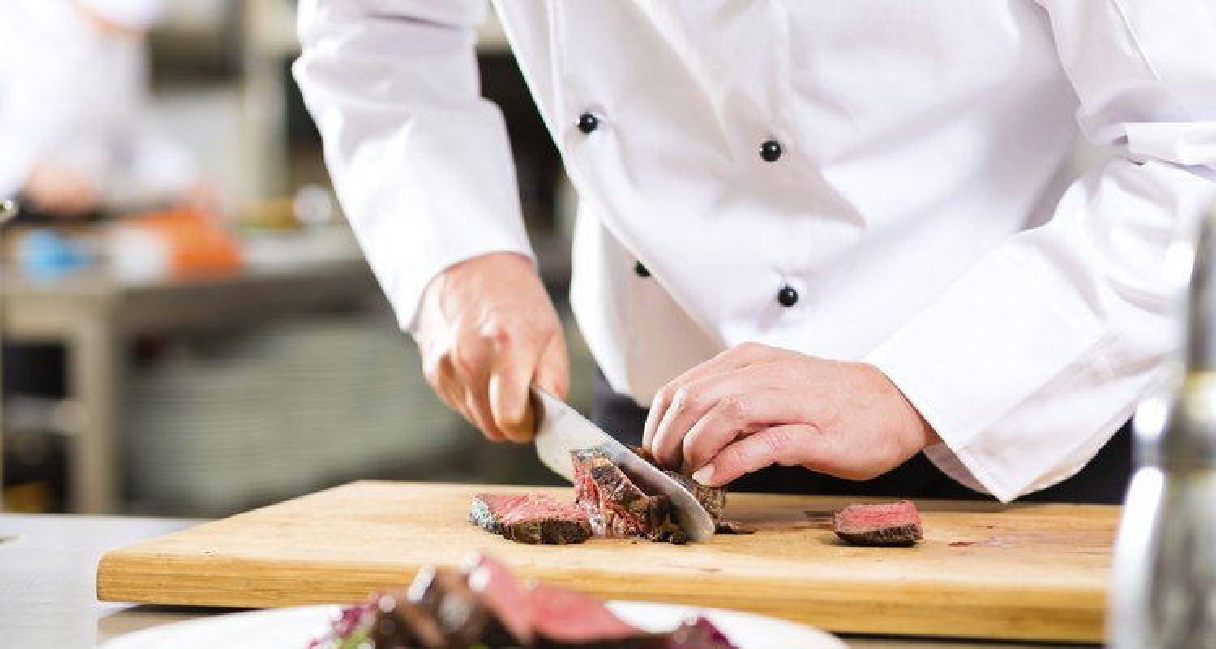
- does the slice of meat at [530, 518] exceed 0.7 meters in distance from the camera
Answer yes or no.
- yes
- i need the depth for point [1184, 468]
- 1.03 meters
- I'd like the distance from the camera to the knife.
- 1.55 meters
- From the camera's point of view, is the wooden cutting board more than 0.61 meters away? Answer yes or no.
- yes
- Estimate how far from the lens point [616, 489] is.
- 1.46 meters
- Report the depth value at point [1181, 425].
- 1.03 meters
